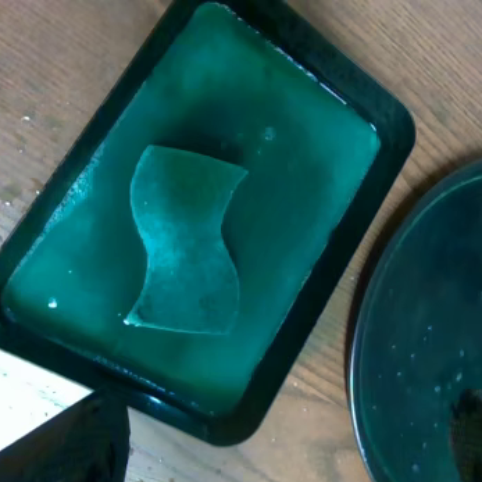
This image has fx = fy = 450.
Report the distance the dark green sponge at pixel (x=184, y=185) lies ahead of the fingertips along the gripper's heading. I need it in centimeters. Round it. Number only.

21

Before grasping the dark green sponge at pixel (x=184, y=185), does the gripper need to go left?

yes

